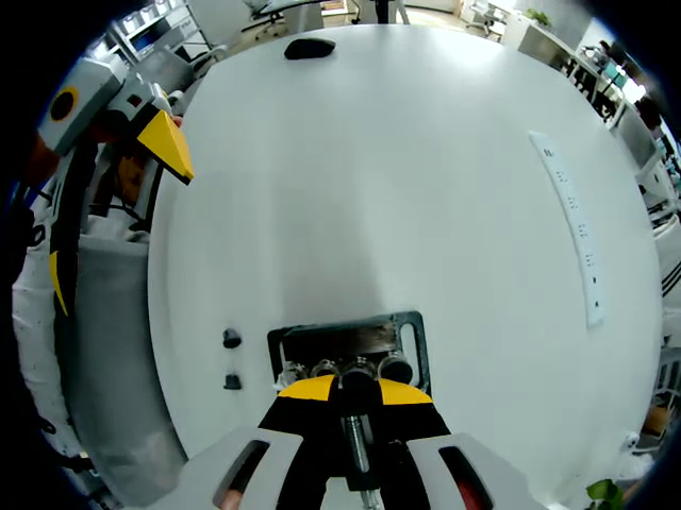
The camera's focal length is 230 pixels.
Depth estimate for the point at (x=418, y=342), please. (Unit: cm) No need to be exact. 18
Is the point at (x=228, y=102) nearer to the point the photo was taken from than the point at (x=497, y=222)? No
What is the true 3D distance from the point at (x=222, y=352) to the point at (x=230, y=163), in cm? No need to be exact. 22
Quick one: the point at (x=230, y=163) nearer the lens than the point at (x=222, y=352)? No
